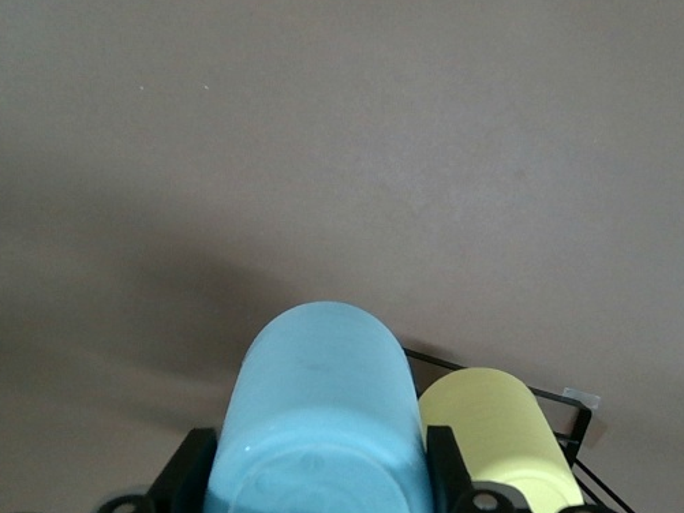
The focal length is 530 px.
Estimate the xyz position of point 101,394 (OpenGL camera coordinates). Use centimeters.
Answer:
(-16.3, -9.4, -36.2)

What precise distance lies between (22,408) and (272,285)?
0.611ft

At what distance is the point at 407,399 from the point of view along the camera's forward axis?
158 millimetres

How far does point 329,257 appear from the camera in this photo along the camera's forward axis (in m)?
0.364

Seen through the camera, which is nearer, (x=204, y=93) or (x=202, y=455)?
(x=202, y=455)

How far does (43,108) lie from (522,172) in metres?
0.319

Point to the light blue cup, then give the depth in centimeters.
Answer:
[320,456], 12.3 centimeters

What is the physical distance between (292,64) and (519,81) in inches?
6.09

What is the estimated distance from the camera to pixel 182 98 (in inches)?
13.43

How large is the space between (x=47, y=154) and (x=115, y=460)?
0.691 feet

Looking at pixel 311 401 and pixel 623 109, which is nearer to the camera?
pixel 311 401

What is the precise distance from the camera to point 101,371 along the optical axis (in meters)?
0.360

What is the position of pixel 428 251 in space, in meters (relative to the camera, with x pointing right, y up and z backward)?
(0.060, 0.003, -0.369)

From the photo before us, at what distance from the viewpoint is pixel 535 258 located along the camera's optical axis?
0.377m

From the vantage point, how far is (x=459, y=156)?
0.362 m

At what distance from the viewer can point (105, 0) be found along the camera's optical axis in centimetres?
32.9

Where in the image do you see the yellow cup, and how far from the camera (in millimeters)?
(500, 435), 238 millimeters

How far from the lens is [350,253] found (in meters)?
0.364

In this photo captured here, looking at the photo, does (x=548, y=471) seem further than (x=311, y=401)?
Yes
